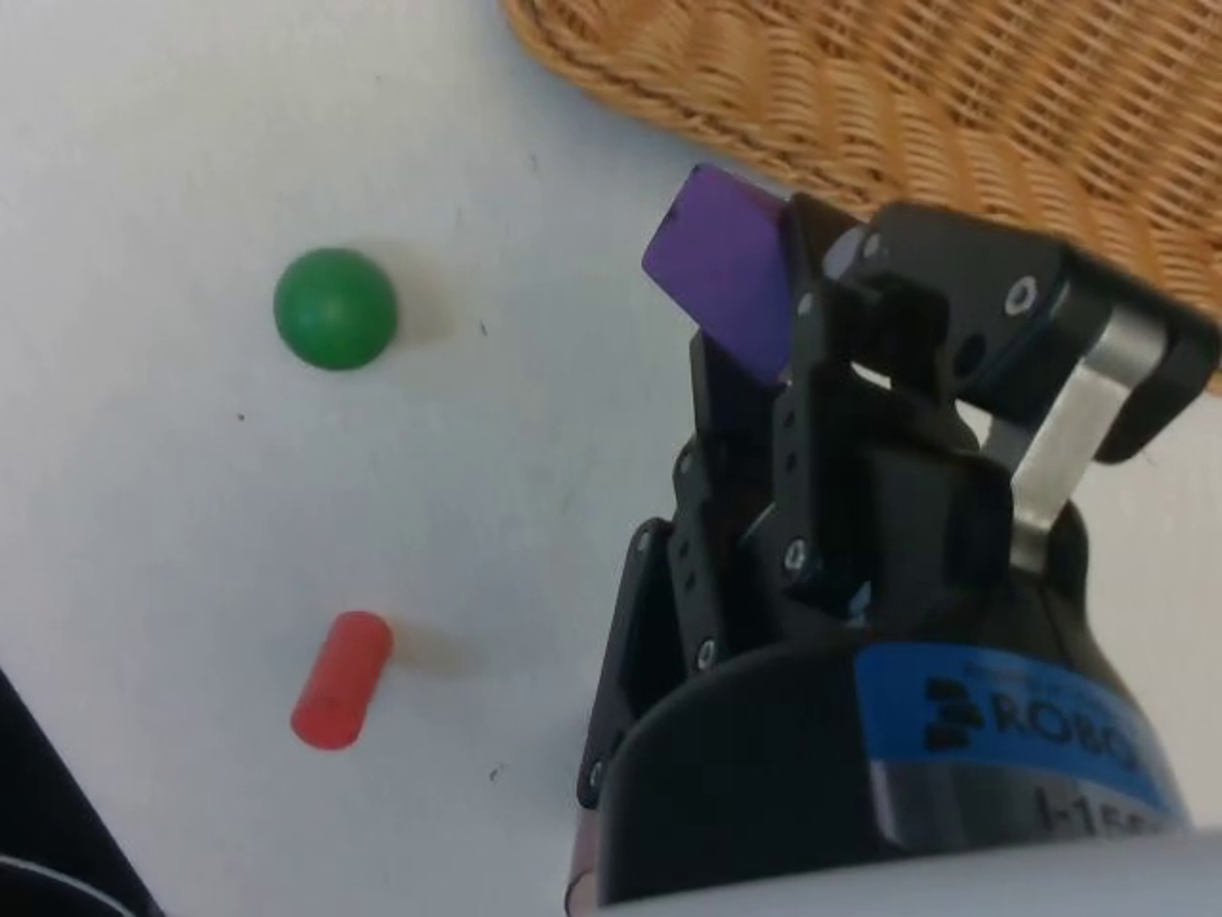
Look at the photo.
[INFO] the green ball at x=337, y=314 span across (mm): 42
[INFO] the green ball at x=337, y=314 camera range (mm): 408
